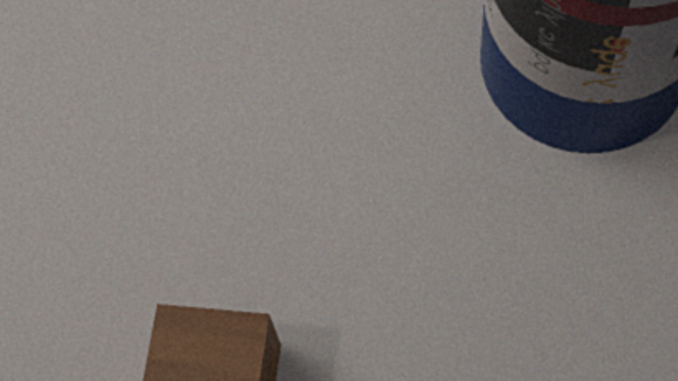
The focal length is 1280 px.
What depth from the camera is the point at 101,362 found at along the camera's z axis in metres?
0.425

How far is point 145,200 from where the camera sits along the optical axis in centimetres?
44.6

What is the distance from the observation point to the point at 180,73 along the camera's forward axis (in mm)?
464

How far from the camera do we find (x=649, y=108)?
416 mm

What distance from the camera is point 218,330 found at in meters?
0.391

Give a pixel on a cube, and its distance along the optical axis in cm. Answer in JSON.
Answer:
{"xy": [210, 376], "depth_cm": 38.6}

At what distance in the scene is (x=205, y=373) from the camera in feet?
1.267
